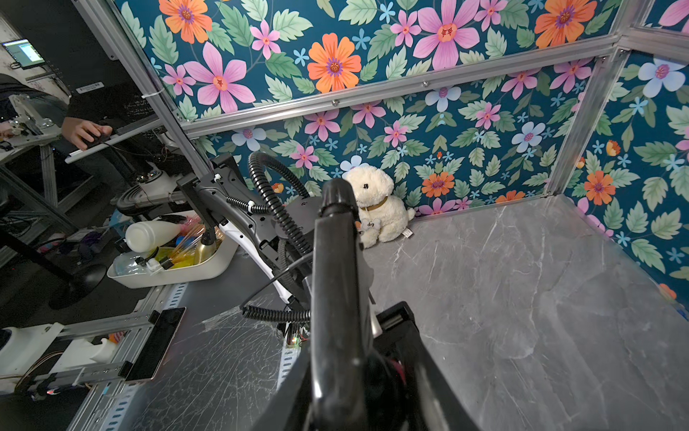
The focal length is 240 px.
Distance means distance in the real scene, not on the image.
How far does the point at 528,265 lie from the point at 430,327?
0.29m

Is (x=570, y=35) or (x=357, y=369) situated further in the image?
(x=570, y=35)

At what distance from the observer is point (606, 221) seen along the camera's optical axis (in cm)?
63.4

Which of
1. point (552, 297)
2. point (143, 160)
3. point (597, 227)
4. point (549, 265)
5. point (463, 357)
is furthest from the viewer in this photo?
point (143, 160)

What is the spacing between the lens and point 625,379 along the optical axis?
42.8cm

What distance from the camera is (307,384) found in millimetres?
69

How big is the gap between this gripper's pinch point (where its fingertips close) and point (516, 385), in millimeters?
526

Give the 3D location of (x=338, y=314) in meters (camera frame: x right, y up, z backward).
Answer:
(-0.004, -0.027, -0.066)

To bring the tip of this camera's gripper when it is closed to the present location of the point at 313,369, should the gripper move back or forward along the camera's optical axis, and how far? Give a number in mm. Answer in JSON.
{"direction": "back", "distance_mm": 33}

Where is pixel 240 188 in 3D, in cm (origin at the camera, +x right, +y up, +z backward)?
(-17.2, 3.0, -36.3)

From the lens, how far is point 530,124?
0.65 m

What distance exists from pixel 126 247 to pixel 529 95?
48.37 inches

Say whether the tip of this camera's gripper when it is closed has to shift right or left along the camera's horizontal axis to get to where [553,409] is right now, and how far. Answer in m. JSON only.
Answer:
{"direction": "right", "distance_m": 0.340}

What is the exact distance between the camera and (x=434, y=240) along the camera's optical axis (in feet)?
2.35

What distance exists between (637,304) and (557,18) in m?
0.59

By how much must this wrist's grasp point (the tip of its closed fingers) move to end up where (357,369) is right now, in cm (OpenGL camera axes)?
(0.0, 1.4, 3.5)

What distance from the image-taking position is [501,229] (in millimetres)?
700

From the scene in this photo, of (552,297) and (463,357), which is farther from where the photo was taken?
(552,297)

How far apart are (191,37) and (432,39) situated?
49.3cm

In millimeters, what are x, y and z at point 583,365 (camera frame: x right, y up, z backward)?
(426, -272, -452)

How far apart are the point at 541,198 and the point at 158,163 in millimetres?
1526

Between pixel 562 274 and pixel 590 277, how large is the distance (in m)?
0.06

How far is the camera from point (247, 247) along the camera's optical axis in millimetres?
387

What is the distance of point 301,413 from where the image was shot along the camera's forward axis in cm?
6.2

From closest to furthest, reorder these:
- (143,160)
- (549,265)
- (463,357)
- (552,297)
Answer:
(463,357) → (552,297) → (549,265) → (143,160)

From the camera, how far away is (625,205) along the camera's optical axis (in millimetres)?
581

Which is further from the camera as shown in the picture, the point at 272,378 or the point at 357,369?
the point at 272,378
